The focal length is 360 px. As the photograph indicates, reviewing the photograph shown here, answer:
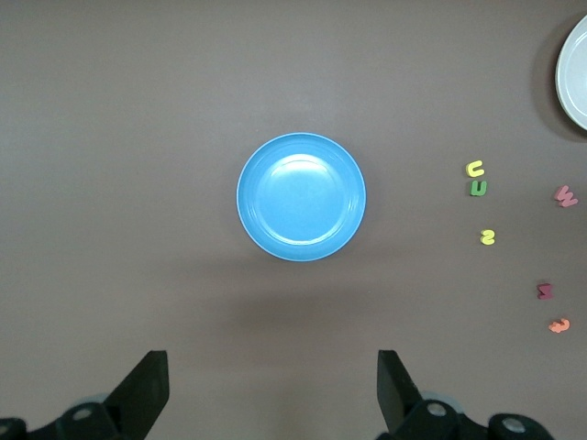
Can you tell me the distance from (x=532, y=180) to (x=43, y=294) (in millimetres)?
821

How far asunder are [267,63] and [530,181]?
458mm

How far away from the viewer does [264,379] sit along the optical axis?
0.61 metres

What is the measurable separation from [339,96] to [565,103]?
339 mm

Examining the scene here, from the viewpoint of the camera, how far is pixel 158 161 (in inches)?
21.91

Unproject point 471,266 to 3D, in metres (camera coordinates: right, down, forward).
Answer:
(0.290, 0.070, 0.585)

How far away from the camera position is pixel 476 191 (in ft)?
1.85

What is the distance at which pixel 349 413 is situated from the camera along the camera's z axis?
618 mm

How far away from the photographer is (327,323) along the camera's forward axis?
595mm

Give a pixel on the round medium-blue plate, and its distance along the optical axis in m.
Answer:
[302,197], 0.562 m

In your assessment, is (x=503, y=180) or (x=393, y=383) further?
(x=503, y=180)

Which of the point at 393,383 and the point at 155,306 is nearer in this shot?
the point at 393,383

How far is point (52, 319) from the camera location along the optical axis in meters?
0.59

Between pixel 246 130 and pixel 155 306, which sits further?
pixel 155 306

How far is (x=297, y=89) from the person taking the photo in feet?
1.79

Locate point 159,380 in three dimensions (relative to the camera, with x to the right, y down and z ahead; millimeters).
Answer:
(-55, 63, 141)

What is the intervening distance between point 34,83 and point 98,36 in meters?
0.12

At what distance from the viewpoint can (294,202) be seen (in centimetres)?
56.2
